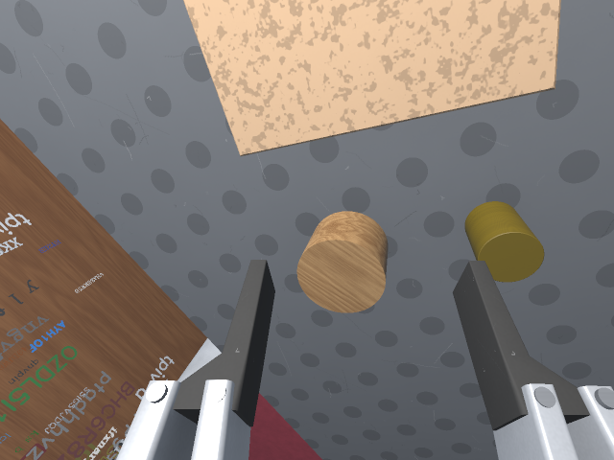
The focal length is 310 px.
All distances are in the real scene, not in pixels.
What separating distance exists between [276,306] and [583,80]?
209mm

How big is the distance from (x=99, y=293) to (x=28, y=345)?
0.374 ft

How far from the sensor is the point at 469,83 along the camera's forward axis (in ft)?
0.368

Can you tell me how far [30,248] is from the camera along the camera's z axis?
20.05 inches

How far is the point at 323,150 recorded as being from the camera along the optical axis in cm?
16.3

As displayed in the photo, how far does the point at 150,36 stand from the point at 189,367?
0.446m

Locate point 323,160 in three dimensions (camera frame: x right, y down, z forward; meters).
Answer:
(0.010, -0.038, 0.166)

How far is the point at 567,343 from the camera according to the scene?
0.177 metres

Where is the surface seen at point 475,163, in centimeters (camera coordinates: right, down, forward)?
(8.3, -3.3, 14.5)

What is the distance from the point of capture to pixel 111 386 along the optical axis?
0.517 meters

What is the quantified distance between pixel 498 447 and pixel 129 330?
0.618m

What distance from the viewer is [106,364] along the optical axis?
0.523 metres

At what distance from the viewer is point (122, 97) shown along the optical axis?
181 millimetres

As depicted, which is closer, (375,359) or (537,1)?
(537,1)

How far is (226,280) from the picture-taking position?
22.7 centimetres
